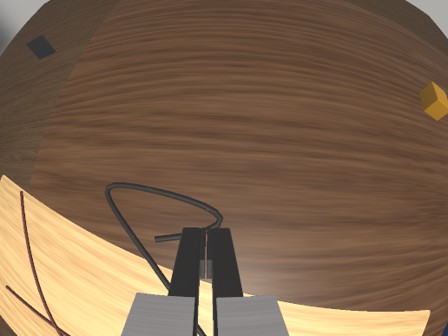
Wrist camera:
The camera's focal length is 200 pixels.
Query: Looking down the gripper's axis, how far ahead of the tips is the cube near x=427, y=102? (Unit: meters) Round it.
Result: For the fingertips to be even with the cube near x=427, y=102, the arm must advance 0.07 m.
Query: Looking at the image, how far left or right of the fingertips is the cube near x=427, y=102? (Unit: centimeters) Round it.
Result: I need to move sideways to line up with the cube near x=427, y=102, and the move is 31 cm right.
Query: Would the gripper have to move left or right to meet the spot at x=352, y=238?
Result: With respect to the fingers, the spot at x=352, y=238 is located on the right.
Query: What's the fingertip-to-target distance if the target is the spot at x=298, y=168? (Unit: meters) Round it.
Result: From the end effector fingertips to the spot at x=298, y=168 it is 0.10 m.
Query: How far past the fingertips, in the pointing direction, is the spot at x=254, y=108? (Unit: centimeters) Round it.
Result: Projected onto the approach axis, the distance from the fingertips to the spot at x=254, y=108 comes to 8 cm.
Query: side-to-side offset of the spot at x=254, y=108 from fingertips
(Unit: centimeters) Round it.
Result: For the fingers to line up with the spot at x=254, y=108, the hand should shift 4 cm right.
